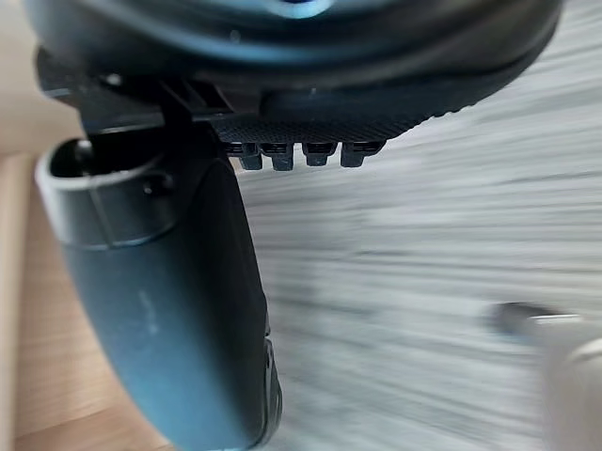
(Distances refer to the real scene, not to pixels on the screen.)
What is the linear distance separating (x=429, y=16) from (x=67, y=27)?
54 millimetres

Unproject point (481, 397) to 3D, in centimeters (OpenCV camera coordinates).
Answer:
(30.4, 29.3, 49.1)

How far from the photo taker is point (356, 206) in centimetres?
66.6

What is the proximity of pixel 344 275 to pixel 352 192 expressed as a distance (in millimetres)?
199

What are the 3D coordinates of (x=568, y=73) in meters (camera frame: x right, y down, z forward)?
(0.453, -0.268, 0.479)

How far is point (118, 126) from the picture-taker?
0.05 m

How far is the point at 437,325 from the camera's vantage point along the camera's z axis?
1.777 feet

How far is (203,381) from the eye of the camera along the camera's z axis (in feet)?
0.20

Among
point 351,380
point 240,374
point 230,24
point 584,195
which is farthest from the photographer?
point 351,380

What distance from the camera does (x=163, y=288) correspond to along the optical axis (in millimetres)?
50

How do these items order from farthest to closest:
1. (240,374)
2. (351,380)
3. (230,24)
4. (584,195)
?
(351,380)
(584,195)
(240,374)
(230,24)

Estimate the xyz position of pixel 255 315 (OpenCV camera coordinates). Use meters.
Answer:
(-0.012, 0.021, 0.068)

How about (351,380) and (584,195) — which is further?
(351,380)

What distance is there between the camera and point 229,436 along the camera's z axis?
69mm

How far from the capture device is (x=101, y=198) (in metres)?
0.04

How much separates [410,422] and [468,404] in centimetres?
11.6

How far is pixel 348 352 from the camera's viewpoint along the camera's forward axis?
2.072 ft

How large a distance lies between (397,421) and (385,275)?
28.4 centimetres

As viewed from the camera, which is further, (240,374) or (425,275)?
(425,275)

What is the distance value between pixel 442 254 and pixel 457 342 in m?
0.16

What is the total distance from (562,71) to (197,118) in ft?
2.24

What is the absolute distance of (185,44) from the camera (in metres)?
0.04
